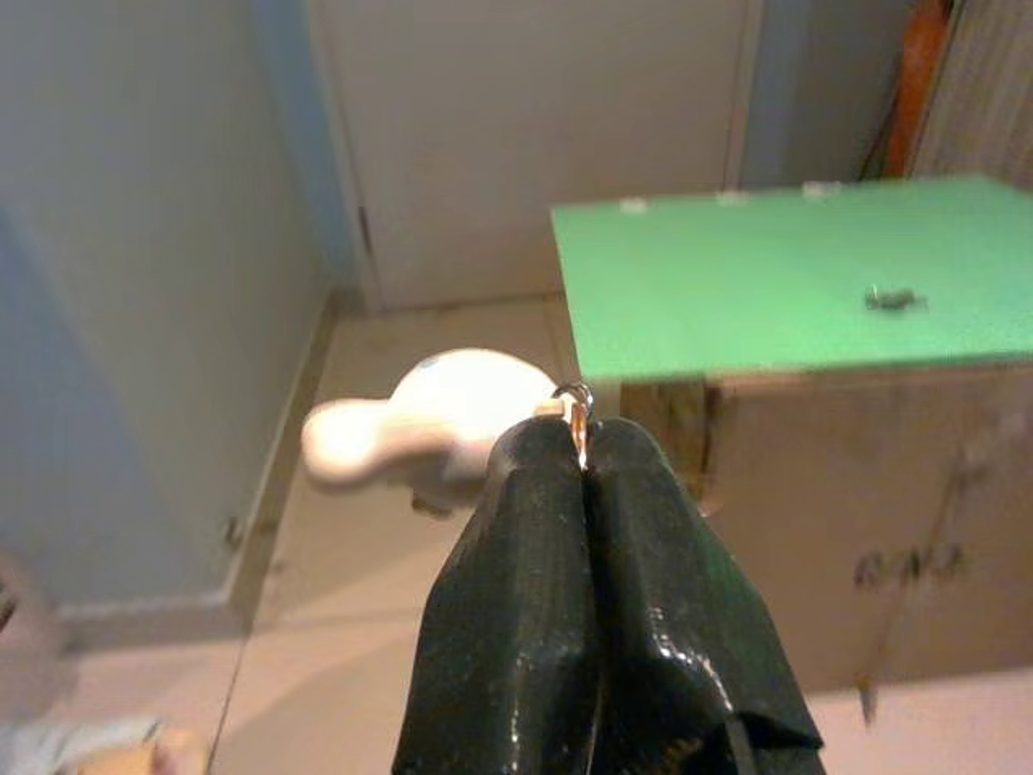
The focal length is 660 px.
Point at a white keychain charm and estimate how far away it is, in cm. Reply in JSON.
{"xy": [423, 418], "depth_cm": 10.6}
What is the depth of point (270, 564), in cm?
102.9
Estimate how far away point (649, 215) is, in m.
0.865
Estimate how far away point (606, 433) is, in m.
0.086
